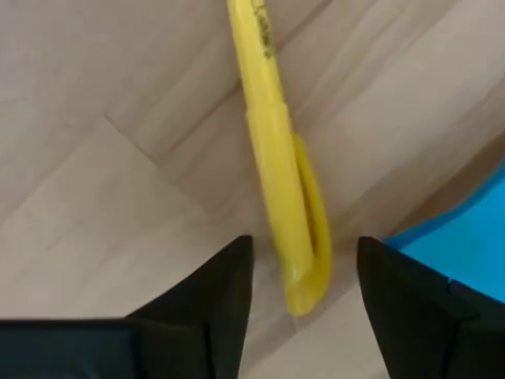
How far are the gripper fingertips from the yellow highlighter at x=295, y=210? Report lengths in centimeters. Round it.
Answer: 2 centimeters
